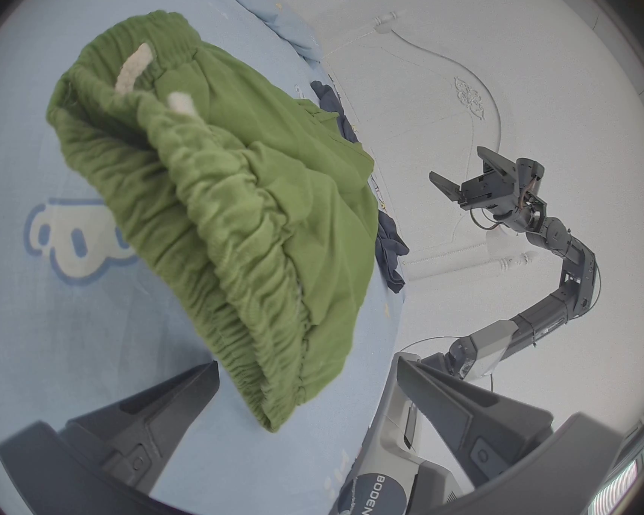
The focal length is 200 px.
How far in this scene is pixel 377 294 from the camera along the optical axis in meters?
0.38

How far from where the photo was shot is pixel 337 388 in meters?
0.17

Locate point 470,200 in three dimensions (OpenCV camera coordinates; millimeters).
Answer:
(248, -97, 276)

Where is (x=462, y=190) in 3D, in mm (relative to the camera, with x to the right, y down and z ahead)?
(239, -114, 284)

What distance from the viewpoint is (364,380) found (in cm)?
23.6

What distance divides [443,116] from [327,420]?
1.02 m

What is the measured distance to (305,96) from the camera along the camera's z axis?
0.35 metres

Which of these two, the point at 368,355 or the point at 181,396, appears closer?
the point at 181,396

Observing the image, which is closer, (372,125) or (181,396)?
(181,396)

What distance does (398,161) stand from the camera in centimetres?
76.1

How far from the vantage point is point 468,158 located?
2.072 ft

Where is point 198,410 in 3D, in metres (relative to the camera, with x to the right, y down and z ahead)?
(-0.049, 0.062, 0.056)

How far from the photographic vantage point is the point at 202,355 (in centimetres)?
7.7

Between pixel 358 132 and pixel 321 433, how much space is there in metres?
1.02

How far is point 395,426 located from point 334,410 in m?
0.20

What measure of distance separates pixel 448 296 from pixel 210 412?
2.701 feet

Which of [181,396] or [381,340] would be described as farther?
[381,340]

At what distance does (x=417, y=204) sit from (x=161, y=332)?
867 mm

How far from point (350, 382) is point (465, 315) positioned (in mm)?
614

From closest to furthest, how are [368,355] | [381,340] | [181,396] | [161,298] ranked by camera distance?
[181,396] < [161,298] < [368,355] < [381,340]

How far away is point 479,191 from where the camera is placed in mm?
261

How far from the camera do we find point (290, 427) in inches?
4.14

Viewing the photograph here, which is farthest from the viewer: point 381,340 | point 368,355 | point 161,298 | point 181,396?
point 381,340
